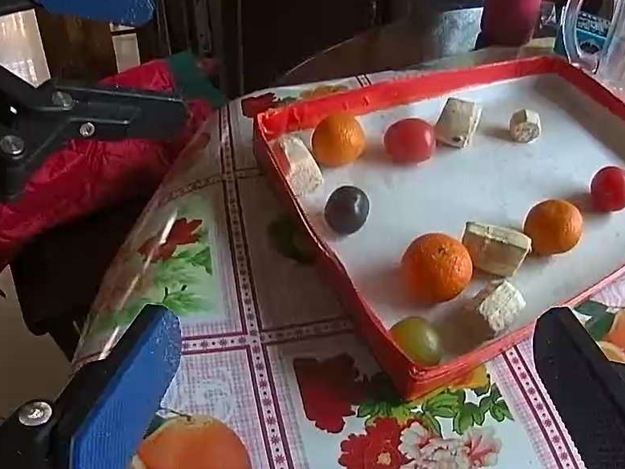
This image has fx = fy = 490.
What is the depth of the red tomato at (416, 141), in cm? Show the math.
Real size ~ 3.3 cm
Edges: (384, 141), (434, 141)
Size in the image = 434 - 384 = 50 px
Distance from the camera = focal length * real size / size in the image = 490 * 3.3 / 50 = 32.3 cm
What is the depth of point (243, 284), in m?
0.252
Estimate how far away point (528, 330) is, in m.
0.211
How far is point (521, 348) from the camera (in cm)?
23.4
